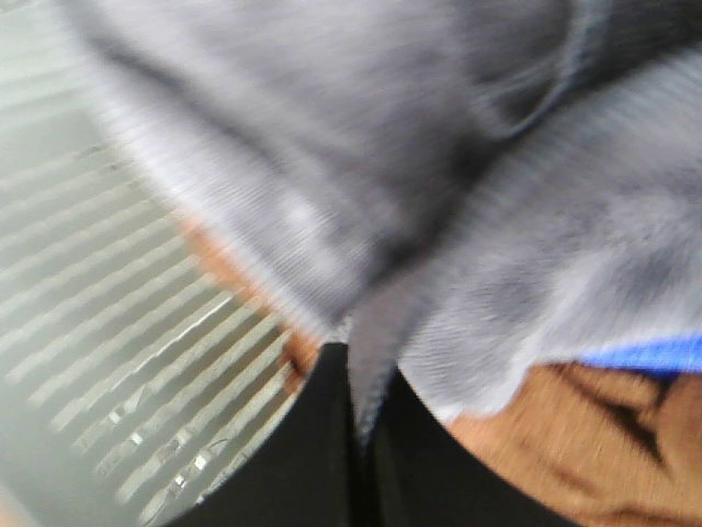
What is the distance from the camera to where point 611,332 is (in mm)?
148

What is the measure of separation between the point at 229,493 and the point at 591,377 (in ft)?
0.51

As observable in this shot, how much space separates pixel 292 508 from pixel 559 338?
113 millimetres

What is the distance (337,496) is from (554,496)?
6.91 inches

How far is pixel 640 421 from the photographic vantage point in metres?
0.18

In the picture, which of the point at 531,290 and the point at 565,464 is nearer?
the point at 531,290

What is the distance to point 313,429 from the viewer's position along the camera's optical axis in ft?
0.27

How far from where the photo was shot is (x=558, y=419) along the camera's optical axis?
0.19m

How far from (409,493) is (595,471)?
6.28 inches

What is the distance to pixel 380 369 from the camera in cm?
10.2

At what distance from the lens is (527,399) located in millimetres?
196

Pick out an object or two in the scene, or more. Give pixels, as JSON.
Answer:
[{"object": "pale grey striped wall", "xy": [99, 328]}, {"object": "towel", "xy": [329, 143]}, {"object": "blue strip", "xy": [648, 354]}]

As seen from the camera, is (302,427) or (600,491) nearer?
(302,427)

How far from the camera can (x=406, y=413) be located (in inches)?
3.42

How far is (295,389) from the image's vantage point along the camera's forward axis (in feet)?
0.79

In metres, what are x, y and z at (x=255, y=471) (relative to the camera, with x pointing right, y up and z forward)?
(-0.012, -0.030, 0.071)

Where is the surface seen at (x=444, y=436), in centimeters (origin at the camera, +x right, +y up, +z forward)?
(1.4, -2.9, 8.0)
